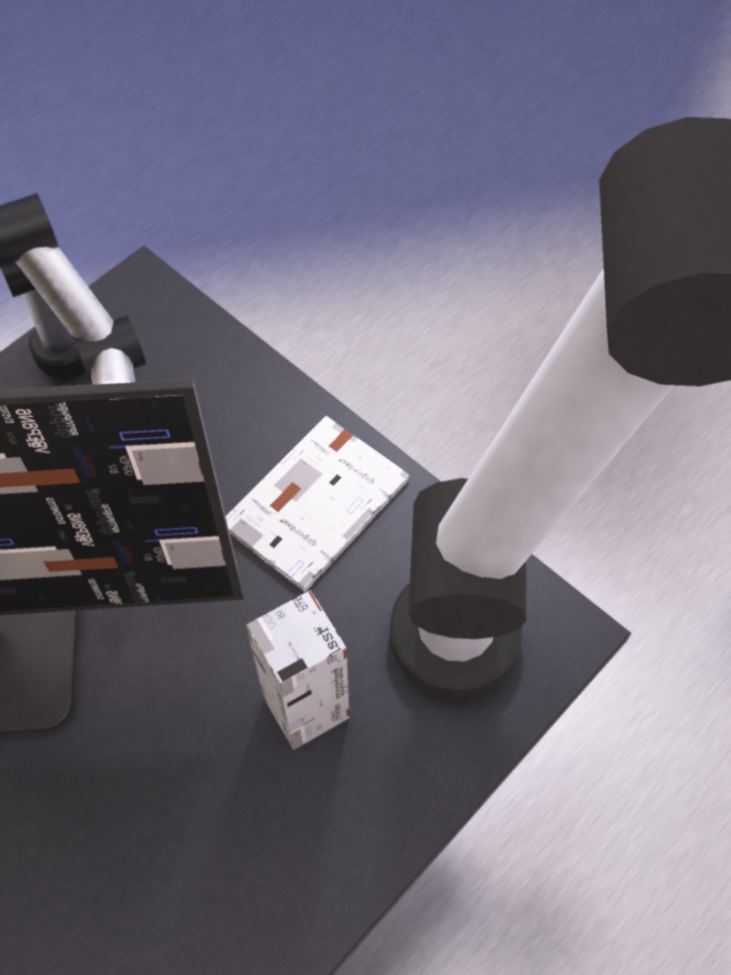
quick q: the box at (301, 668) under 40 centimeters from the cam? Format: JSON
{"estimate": false}
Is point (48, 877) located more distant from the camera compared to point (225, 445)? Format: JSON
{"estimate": false}
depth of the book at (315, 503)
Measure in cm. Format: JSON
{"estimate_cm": 131}
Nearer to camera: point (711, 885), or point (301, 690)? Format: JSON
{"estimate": "point (301, 690)"}
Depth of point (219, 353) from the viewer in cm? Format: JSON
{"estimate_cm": 143}
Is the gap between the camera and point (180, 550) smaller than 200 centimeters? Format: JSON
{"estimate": true}
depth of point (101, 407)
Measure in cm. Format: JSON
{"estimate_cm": 81}
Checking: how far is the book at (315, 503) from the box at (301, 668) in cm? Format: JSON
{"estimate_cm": 34}
